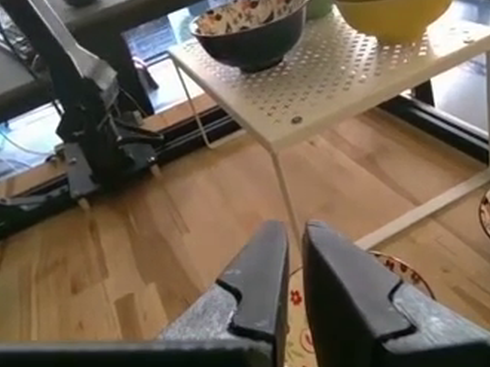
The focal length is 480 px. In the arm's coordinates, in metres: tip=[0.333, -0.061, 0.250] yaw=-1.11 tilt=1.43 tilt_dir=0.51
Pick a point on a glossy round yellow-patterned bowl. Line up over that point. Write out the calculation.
Glossy round yellow-patterned bowl: pixel (394, 20)
Spot straight below the gripper: below the picture
Gap right in the picture ≈ 0.096 m
Gap up in the picture ≈ 0.332 m
Picture right, in the arm's axes = (cos(yaw), sin(yaw)) = (cos(-1.11), sin(-1.11)) = (0.445, -0.896)
Picture up, in the arm's axes = (-sin(yaw), cos(yaw)) = (0.896, 0.445)
Move = gap right × picture right + gap up × picture up = 0.096 × (0.445, -0.896) + 0.332 × (0.896, 0.445) = (0.340, 0.062) m
Target = tip + move = (0.333, -0.061) + (0.340, 0.062) = (0.673, 0.001) m
Distance to move = √(0.340² + 0.062²) = 0.346 m
Already lined up (within 0.02 m)? 0.346 ≥ 0.02, so no
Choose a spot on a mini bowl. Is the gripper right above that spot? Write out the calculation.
Mini bowl: pixel (248, 30)
Spot straight below the gripper: below the picture
Gap right in the picture ≈ -0.027 m
Gap up in the picture ≈ 0.343 m
Picture right, in the arm's axes = (cos(yaw), sin(yaw)) = (cos(-1.11), sin(-1.11)) = (0.445, -0.896)
Picture up, in the arm's axes = (-sin(yaw), cos(yaw)) = (0.896, 0.445)
Move = gap right × picture right + gap up × picture up = -0.027 × (0.445, -0.896) + 0.343 × (0.896, 0.445) = (0.295, 0.177) m
Target = tip + move = (0.333, -0.061) + (0.295, 0.177) = (0.628, 0.116) m
Distance to move = √(0.295² + 0.177²) = 0.344 m
Lined up (within 0.02 m)? 0.344 ≥ 0.02, so no
